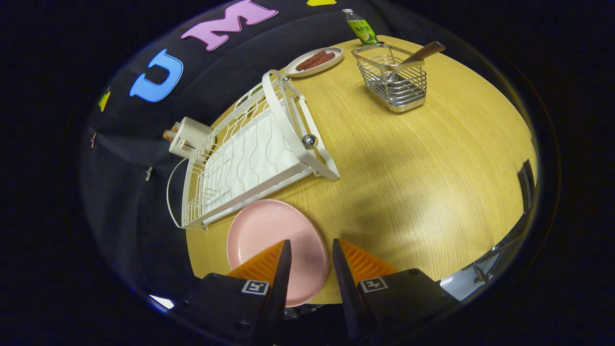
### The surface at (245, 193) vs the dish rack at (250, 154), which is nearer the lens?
the surface at (245, 193)

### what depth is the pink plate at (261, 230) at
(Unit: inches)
around 8.9 in

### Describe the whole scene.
A light wooden table holds a white dish rack, a pink plate, a small metal wire basket, a white dish with reddish-brown food-like items, and a green bottle. Black gripper fingers with orange parts reach in from the bottom of the view. Behind the table is a dark backdrop with colourful letters on it.

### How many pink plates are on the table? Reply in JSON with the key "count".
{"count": 1}

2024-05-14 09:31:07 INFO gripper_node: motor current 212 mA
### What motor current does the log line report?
212 mA

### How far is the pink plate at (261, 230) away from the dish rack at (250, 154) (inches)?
around 7.5 in

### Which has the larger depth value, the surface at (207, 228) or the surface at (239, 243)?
the surface at (207, 228)

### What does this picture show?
A two-fingered gripper is held over a wooden table with kitchen items on it, seen through a wide fisheye lens.

